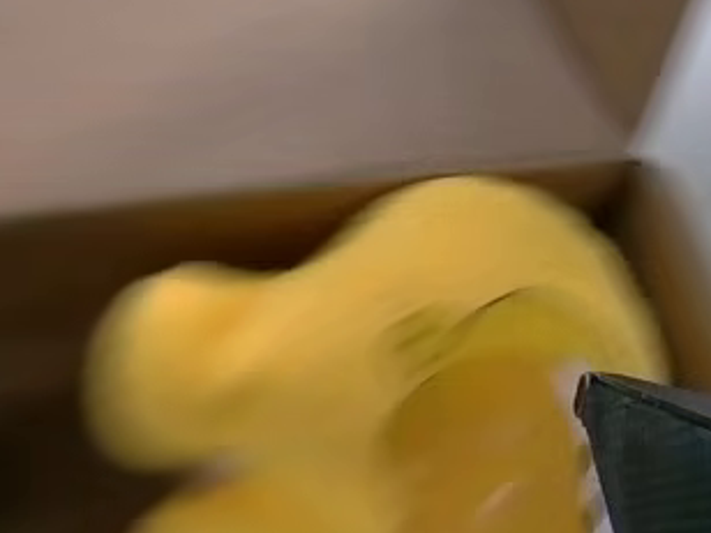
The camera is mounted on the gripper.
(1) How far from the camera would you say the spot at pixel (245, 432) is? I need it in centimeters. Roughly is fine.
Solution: Approx. 15 cm
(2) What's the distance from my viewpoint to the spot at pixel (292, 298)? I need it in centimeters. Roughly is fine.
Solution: Approx. 16 cm
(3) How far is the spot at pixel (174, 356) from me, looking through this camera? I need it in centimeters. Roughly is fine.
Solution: Approx. 16 cm
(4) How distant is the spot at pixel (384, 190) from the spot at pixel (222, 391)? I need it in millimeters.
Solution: Approx. 58 mm
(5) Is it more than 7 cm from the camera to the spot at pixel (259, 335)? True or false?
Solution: True
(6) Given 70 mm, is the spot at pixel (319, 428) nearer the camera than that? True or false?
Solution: False
